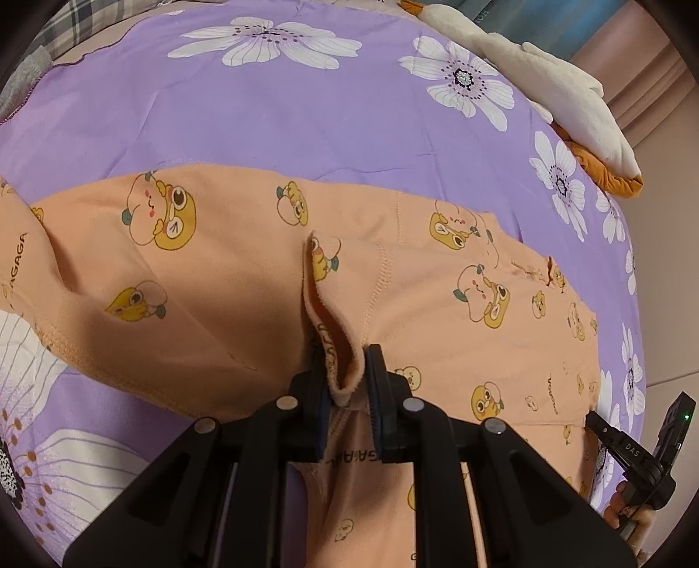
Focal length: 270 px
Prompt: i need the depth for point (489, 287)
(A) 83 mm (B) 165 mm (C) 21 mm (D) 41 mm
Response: (B) 165 mm

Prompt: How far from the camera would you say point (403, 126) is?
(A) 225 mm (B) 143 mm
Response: (A) 225 mm

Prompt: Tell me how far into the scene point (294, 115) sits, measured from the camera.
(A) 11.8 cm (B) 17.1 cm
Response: (B) 17.1 cm

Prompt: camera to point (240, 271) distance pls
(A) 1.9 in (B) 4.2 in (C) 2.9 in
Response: (B) 4.2 in

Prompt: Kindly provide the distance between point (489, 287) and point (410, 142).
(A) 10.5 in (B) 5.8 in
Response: (B) 5.8 in

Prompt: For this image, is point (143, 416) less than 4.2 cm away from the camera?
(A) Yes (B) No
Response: (B) No

